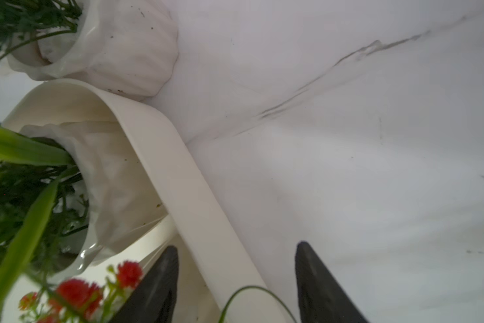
(1) lateral delta fingertips to the potted gypsophila at column 116, row 32
Solution: 2.8 in to the left
(2) how far do I still have to push forward to be even with the potted gypsophila at column 116, row 32
Solution: 3.2 in
(3) In the wrist camera, up or down from the end effector centerline, how far is the potted gypsophila at column 116, row 32?
Solution: 3.2 in up
